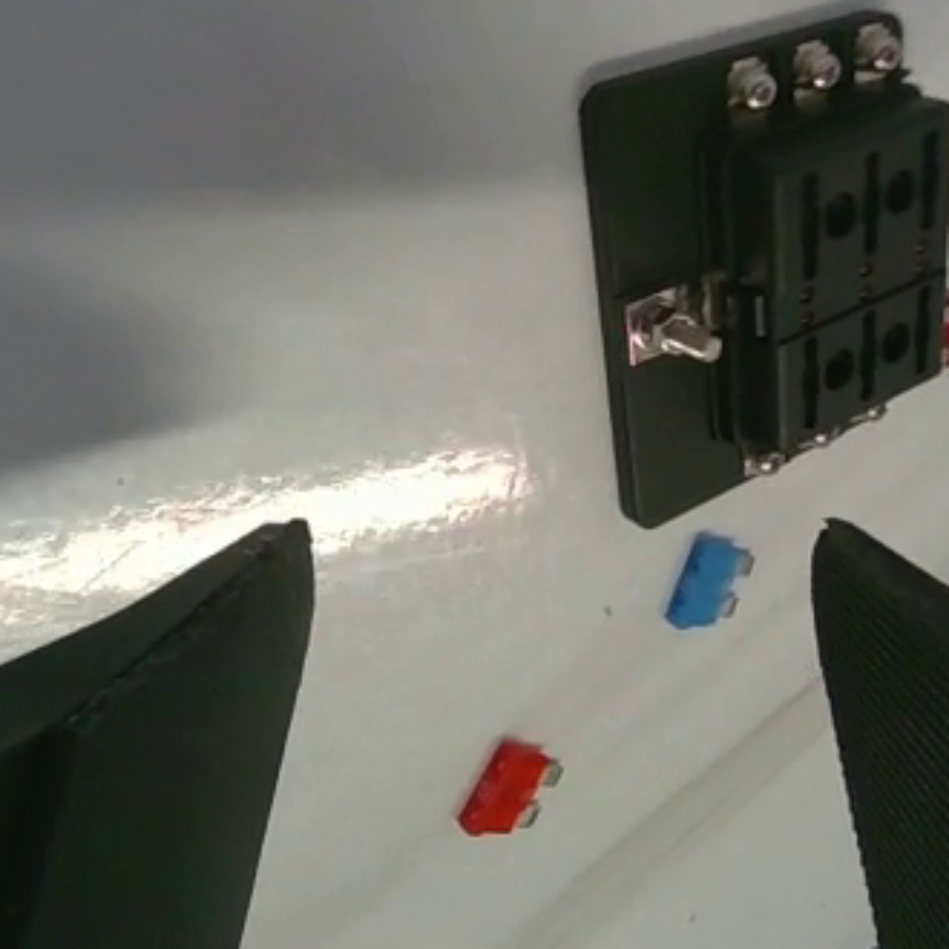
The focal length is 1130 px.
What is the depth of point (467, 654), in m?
0.209
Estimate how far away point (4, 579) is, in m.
0.156
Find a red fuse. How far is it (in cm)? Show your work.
Location: (498, 809)
Edge pixels: (488, 831), (537, 746)
Apparent span = sqrt((537 - 488)^2 + (831 - 746)^2) = 98 px
Real span: about 1.9 cm
Depth = focal length * real span / apparent span = 1130 * 1.9 / 98 = 21.9 cm
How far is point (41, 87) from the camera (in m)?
0.137
